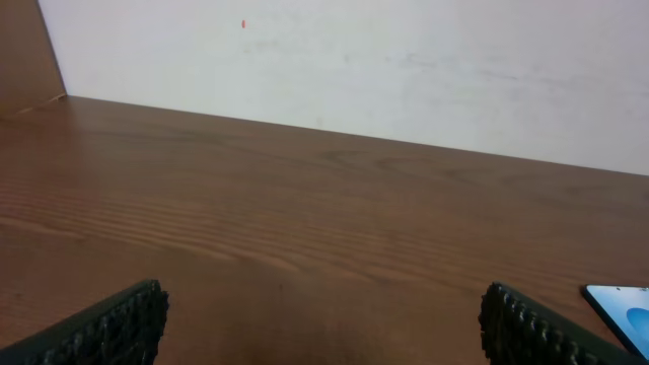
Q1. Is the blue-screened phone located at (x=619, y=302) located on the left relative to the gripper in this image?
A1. nope

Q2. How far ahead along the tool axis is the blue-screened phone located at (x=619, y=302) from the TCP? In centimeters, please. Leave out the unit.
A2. 16.1

